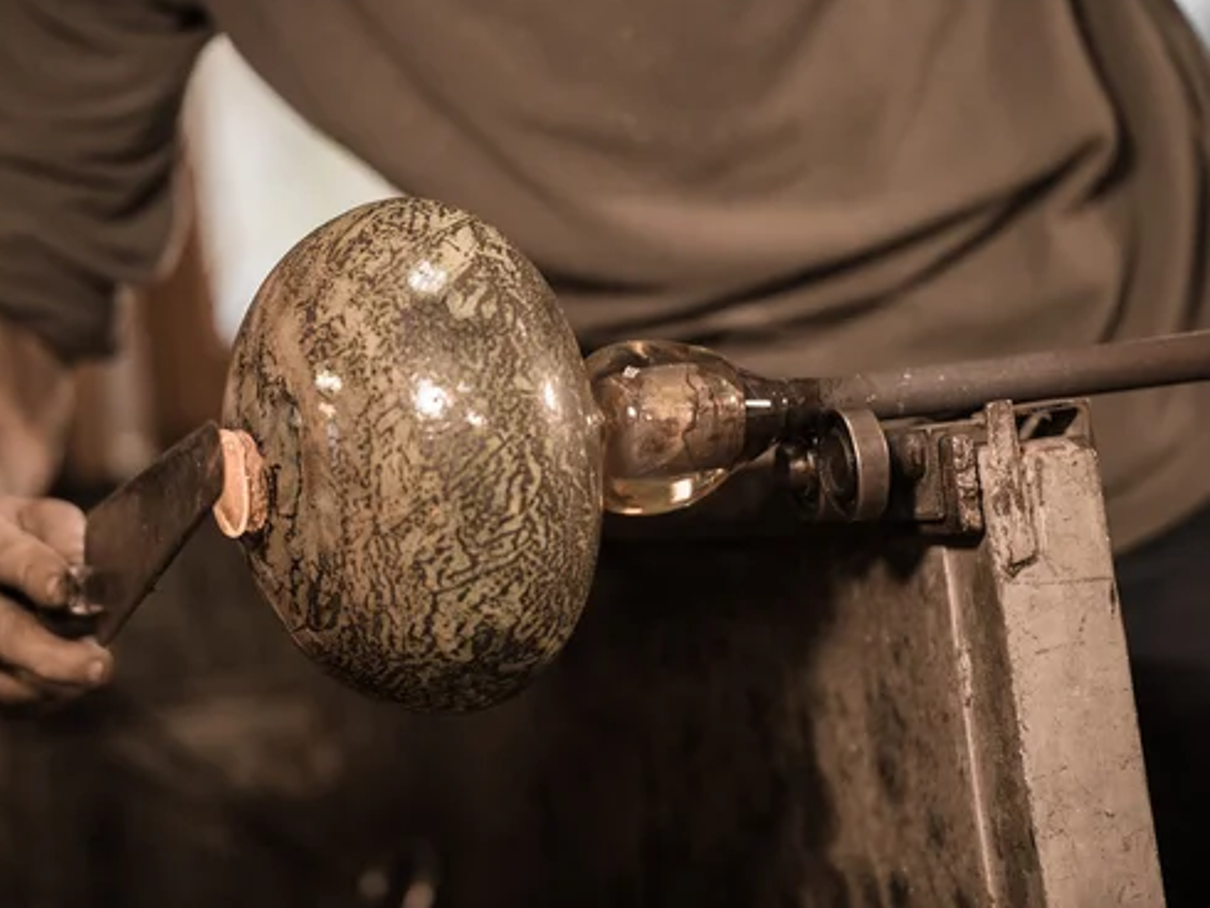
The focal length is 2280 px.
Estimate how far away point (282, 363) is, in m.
0.938
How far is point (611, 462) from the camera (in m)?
0.965
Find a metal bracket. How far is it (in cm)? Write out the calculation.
Location: (927, 470)
Edge pixels: (781, 479), (1090, 435)
Span in pixels = √((1090 − 781)² + (479 − 435)²) = 312 px
True span ≈ 13.2 cm
Distance = focal length × true span ÷ span in pixels = 2280 × 13.2 ÷ 312 = 96.5 cm
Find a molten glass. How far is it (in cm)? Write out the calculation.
Location: (682, 423)
Edge pixels: (603, 437), (811, 396)
Span in pixels = √((811 − 603)² + (437 − 396)²) = 212 px
True span ≈ 9.0 cm
Distance = focal length × true span ÷ span in pixels = 2280 × 9.0 ÷ 212 = 96.8 cm
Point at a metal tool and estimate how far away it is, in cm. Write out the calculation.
Location: (146, 529)
Edge pixels: (87, 615), (216, 425)
Span in pixels = √((216 − 87)² + (615 − 425)²) = 230 px
True span ≈ 10.3 cm
Distance = focal length × true span ÷ span in pixels = 2280 × 10.3 ÷ 230 = 102.1 cm
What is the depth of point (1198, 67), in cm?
132.0
